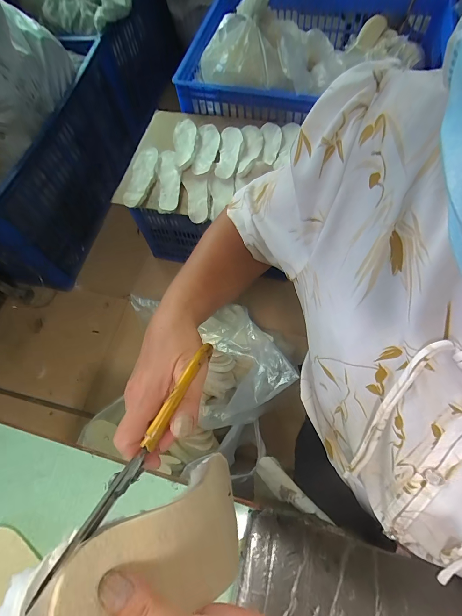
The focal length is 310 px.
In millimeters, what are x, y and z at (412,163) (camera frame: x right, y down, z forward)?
(112, -89, 189)

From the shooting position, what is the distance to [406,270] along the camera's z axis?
211 millimetres

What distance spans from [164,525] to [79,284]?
1.40m

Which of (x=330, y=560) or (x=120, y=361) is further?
(x=120, y=361)

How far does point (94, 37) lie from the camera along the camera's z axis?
1.31 meters

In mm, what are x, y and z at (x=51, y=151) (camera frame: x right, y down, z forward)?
(-688, -600, 1177)

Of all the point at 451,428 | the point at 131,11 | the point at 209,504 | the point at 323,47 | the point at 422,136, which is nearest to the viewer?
the point at 422,136

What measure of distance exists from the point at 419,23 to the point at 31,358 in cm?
220.2

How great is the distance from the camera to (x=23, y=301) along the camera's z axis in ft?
4.44

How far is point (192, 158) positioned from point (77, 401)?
107.9cm

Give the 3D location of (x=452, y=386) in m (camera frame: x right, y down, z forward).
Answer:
(0.153, 0.054, 0.212)

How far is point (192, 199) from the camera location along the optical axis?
1057mm

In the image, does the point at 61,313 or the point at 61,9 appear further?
the point at 61,9

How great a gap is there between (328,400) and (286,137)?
1.10 meters

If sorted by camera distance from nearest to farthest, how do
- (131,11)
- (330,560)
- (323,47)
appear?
(330,560)
(323,47)
(131,11)

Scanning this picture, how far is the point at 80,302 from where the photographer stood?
1.30 meters

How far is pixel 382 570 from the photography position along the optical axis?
35.1cm

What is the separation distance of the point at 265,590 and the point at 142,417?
0.902ft

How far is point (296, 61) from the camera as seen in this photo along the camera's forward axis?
1.05 metres

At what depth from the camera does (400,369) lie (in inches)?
9.23

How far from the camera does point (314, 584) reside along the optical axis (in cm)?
35.0

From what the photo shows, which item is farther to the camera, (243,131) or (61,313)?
(61,313)

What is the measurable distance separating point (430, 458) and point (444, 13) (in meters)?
1.81
